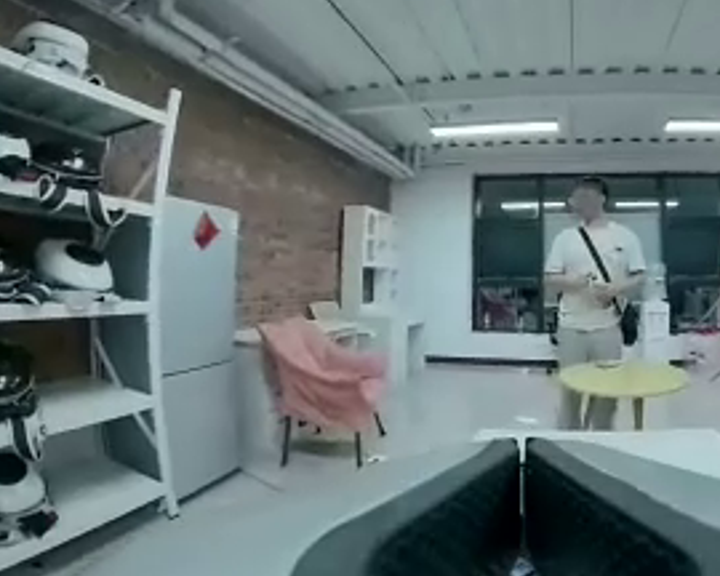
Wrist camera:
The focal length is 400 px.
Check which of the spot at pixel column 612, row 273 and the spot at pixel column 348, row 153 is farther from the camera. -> spot at pixel column 348, row 153
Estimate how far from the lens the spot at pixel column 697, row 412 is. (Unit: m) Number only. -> 2.55
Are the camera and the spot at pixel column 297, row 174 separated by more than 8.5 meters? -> No.
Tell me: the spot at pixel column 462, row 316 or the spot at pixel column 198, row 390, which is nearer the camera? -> spot at pixel column 198, row 390
